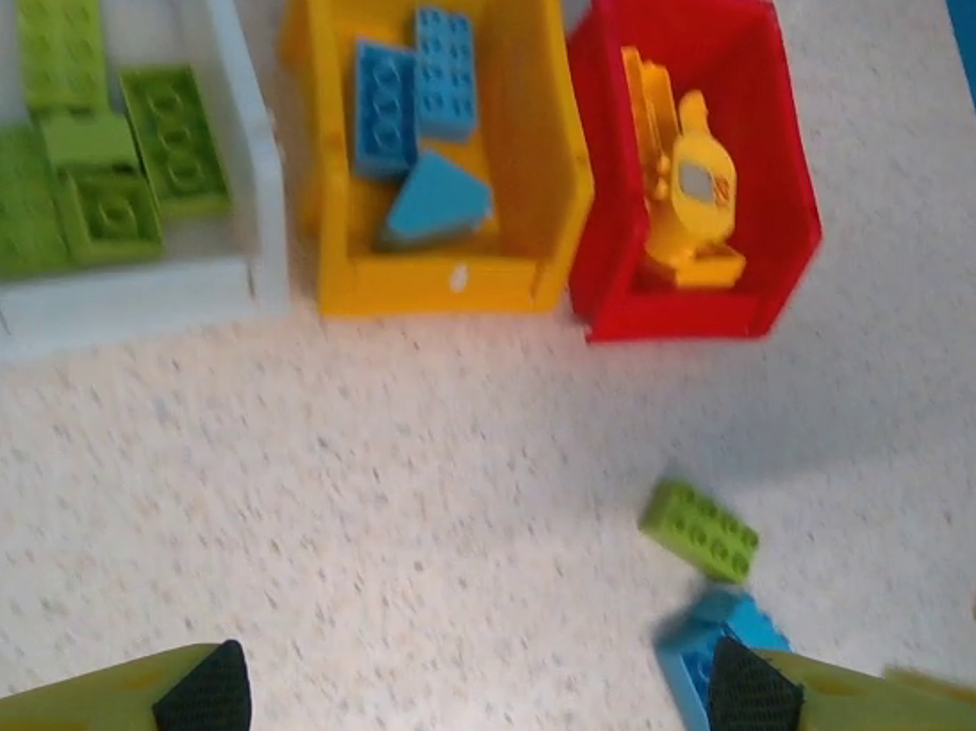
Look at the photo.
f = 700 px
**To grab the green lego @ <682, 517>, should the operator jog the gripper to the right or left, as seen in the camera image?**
right

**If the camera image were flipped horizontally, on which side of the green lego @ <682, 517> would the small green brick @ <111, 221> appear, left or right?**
right

